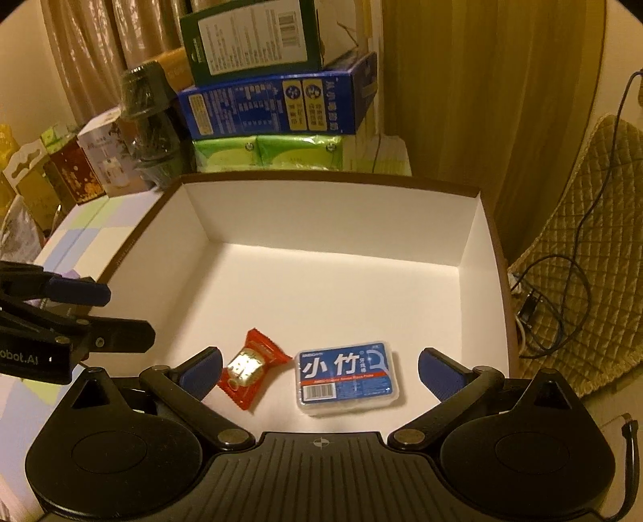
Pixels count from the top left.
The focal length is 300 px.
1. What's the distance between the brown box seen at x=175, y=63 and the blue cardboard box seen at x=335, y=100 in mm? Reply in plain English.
The distance is about 295 millimeters.
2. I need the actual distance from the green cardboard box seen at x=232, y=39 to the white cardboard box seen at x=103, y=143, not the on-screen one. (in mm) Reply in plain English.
~353 millimeters
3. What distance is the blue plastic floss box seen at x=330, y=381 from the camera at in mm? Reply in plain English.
Estimated at 238 millimeters.
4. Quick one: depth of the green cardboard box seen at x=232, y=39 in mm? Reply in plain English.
Estimated at 292 millimeters.
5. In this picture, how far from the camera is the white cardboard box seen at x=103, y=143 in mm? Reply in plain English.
Somewhere near 441 millimeters.
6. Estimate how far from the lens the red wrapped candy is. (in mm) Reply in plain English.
Roughly 254 millimeters.
